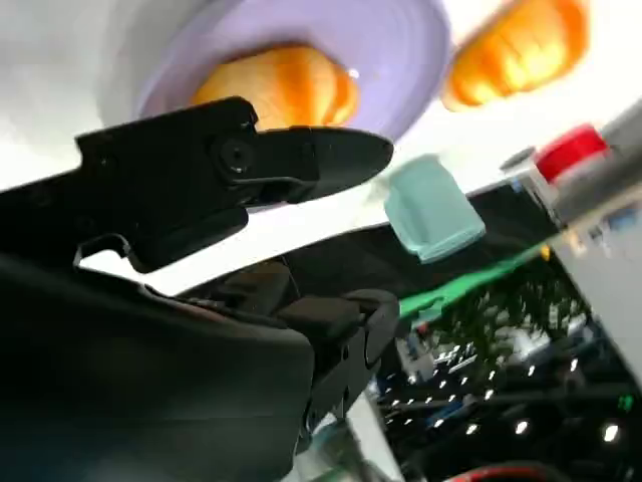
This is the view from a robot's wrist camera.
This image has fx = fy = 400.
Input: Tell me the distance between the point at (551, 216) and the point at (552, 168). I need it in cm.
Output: 40.7 cm
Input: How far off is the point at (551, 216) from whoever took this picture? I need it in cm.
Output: 95.1 cm
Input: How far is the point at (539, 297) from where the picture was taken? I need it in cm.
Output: 368.9 cm
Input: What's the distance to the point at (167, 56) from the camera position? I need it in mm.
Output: 161 mm
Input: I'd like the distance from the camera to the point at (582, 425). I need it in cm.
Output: 425.8 cm
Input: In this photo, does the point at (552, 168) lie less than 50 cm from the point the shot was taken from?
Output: no
